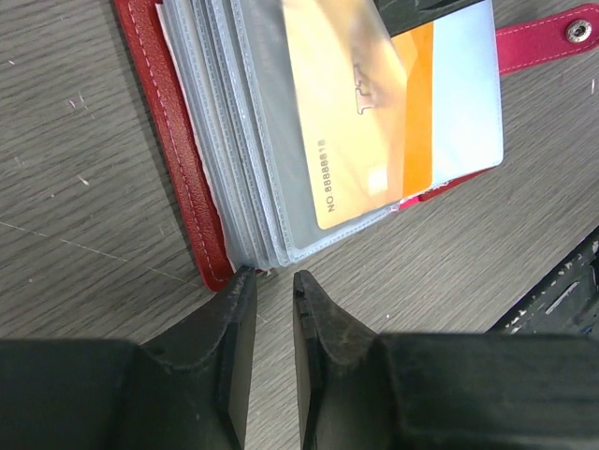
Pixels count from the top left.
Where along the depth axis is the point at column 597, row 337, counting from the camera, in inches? The camera is 12.0in from the point at column 597, row 337.
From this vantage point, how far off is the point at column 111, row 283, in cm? Looks like 12.7cm.
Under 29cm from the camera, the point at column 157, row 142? yes
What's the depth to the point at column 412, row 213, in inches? Estimated at 7.6in.
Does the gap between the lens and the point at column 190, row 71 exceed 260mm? no
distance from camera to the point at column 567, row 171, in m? The depth is 0.255m.
